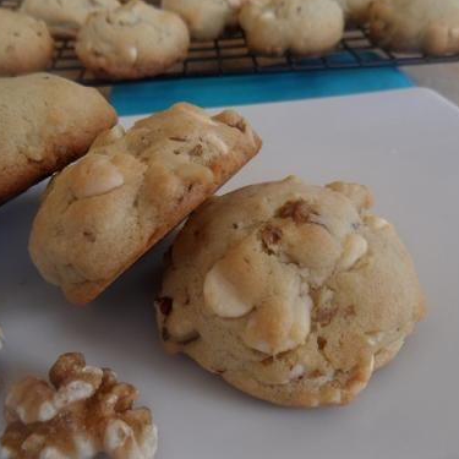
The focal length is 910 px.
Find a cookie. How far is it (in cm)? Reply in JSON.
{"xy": [290, 290], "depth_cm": 19.9}
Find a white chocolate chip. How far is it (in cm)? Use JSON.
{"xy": [224, 295], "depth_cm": 19.9}
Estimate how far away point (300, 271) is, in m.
0.202
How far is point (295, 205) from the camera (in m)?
0.210
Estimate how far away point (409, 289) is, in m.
0.208
